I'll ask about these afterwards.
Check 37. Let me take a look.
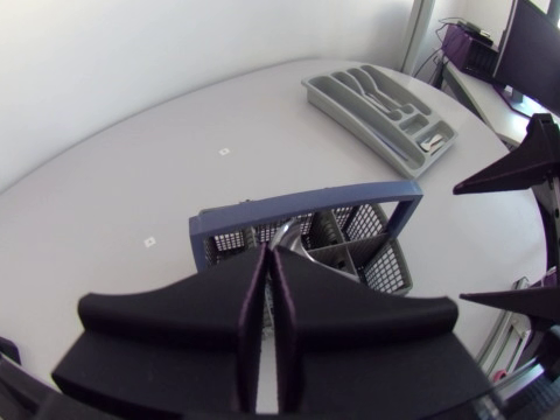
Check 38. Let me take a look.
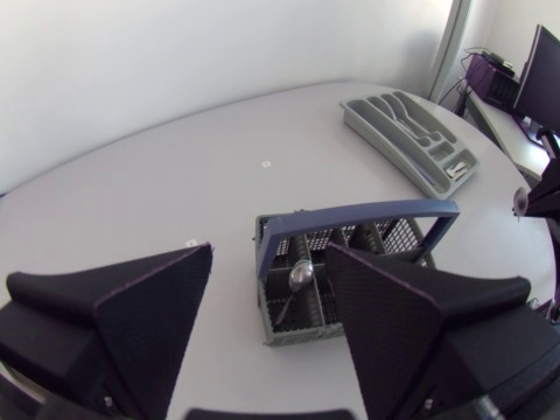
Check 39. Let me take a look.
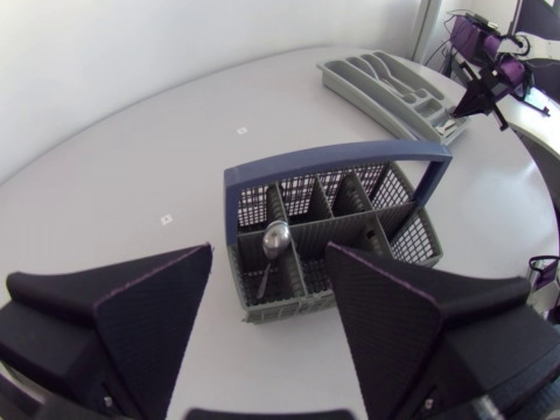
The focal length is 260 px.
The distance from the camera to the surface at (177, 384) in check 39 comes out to 26 cm.
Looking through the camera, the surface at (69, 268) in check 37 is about 35 cm away.
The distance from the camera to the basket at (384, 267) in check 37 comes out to 33 cm.
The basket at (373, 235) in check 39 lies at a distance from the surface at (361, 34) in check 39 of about 95 cm.
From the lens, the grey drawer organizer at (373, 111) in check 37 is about 57 cm away.
